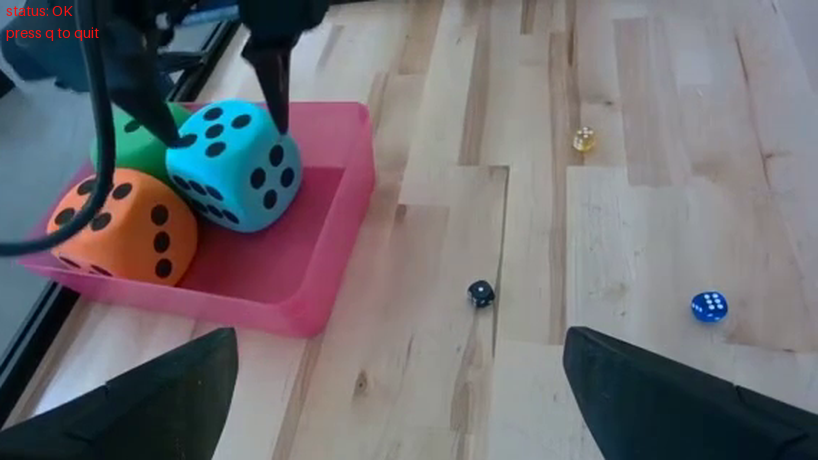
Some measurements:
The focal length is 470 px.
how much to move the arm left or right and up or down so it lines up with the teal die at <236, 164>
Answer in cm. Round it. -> 11 to the left / 1 up
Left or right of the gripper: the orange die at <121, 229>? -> left
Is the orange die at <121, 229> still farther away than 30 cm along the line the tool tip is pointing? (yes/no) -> No.
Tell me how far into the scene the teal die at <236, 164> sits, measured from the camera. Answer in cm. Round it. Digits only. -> 35
